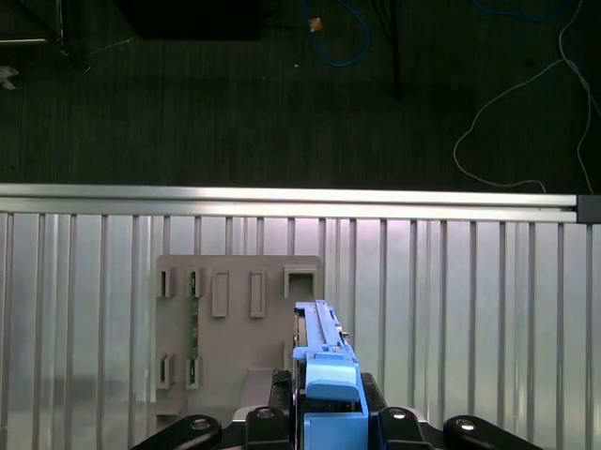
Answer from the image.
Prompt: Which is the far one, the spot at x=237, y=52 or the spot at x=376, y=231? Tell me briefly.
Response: The spot at x=237, y=52 is deeper.

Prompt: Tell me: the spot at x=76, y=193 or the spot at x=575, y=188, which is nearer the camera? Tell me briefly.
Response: Pretty sure it's the spot at x=76, y=193.

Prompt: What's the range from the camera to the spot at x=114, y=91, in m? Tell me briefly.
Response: Approximately 1.3 m.

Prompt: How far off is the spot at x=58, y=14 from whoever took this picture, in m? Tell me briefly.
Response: Roughly 1.2 m from the viewpoint.

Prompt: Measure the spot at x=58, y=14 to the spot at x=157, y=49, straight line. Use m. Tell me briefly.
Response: Estimated: 0.3 m.

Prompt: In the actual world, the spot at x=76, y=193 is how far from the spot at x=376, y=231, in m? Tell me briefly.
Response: Close to 0.4 m.

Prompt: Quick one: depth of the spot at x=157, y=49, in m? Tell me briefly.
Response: 1.3 m.

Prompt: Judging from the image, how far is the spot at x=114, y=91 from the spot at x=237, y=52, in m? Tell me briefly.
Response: I get 0.5 m.

